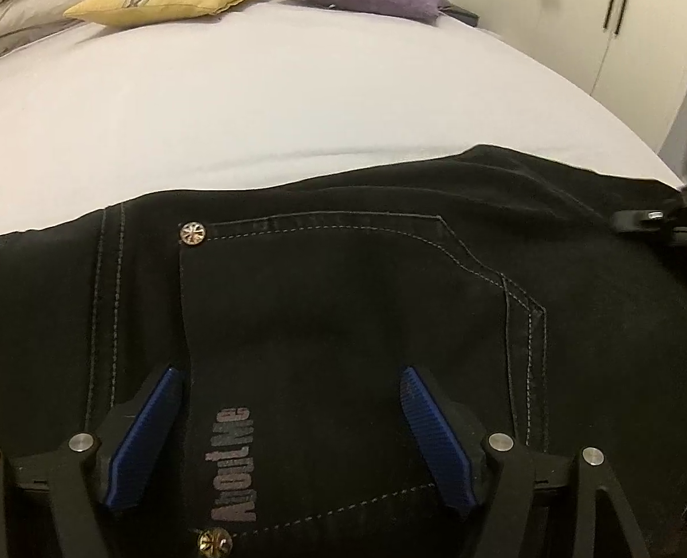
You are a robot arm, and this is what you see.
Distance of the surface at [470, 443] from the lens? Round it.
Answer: 8 cm
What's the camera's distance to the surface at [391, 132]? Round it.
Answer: 27 cm
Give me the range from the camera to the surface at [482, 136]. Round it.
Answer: 29 cm
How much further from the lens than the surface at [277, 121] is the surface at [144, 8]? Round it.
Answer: 22 cm
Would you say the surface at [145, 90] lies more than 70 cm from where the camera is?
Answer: no
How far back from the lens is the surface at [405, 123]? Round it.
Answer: 29 cm
